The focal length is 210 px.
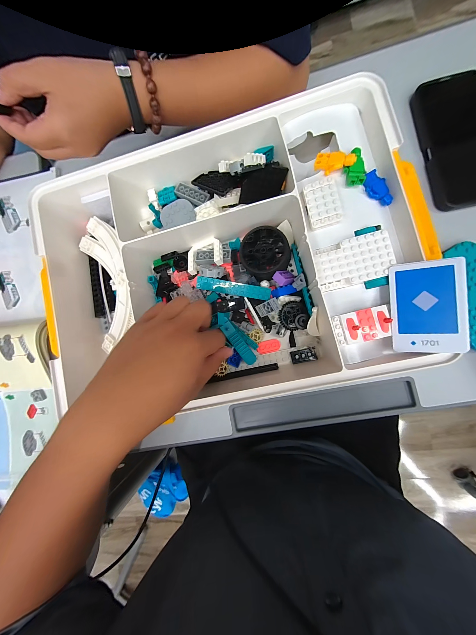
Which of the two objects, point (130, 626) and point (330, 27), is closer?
point (130, 626)

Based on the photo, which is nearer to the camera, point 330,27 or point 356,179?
point 356,179

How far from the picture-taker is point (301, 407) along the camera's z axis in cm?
31.2

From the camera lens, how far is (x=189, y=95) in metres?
0.229

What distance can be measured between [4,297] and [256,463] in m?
0.489

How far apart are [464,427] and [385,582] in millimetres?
1011

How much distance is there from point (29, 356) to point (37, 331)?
0.122ft

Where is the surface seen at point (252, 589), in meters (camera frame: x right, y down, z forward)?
(0.011, 0.210, 0.163)

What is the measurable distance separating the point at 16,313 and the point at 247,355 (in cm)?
38.9

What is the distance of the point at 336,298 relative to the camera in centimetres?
23.3

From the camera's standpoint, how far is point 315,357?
0.269 metres

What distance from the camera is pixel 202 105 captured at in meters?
0.239

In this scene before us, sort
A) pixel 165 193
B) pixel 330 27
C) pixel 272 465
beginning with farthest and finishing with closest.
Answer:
pixel 330 27
pixel 272 465
pixel 165 193

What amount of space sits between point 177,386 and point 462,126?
483 mm

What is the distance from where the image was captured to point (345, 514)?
0.234 metres

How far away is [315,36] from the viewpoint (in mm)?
909

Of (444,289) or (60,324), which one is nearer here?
(444,289)

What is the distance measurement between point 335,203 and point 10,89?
0.323 metres

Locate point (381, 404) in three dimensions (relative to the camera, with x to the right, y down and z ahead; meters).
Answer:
(0.195, 0.119, 0.287)

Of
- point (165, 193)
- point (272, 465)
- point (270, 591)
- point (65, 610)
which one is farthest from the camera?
point (272, 465)

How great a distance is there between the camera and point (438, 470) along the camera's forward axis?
2.652 feet

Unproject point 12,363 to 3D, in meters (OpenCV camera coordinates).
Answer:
(-0.321, 0.065, 0.301)

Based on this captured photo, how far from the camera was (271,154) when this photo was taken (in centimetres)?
26.9
